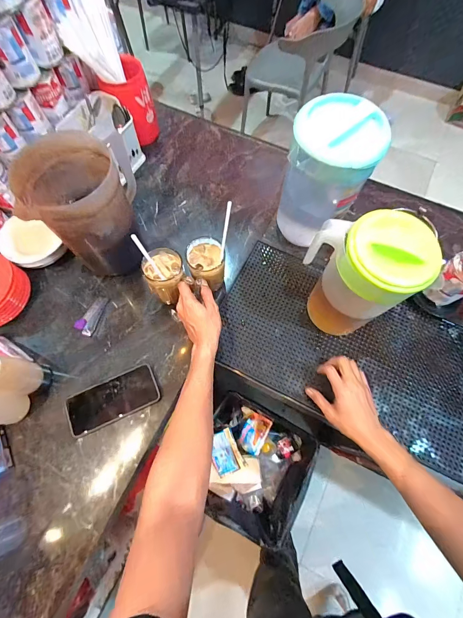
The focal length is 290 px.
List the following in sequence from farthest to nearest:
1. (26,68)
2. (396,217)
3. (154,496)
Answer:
(26,68) → (396,217) → (154,496)

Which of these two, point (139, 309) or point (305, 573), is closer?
point (139, 309)

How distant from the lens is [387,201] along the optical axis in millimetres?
731

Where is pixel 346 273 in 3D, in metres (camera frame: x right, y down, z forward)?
(0.171, -0.052, 0.433)

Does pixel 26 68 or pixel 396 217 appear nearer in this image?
pixel 396 217

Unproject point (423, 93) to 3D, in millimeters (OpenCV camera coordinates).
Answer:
(1346, -1512, 2036)

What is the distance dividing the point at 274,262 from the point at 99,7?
66.3 cm

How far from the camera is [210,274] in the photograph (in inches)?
21.99

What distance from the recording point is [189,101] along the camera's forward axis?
6.692ft

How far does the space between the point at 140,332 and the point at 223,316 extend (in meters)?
0.180

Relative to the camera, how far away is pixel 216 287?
646 mm

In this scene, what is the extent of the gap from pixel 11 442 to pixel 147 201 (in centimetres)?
59.0

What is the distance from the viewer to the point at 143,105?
0.711 metres

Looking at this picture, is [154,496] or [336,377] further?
[336,377]

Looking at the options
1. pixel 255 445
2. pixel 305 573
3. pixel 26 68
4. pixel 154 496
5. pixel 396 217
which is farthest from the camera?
pixel 305 573

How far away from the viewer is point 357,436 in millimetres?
470

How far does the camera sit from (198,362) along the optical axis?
0.499 meters

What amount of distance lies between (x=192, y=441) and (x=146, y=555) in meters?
0.130

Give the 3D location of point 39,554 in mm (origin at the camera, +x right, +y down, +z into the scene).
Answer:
(-319, 407, 480)

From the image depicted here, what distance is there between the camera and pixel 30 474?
1.711 ft

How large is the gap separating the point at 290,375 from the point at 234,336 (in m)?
0.138

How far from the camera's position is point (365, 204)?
744 millimetres

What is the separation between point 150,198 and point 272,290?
39.3 cm
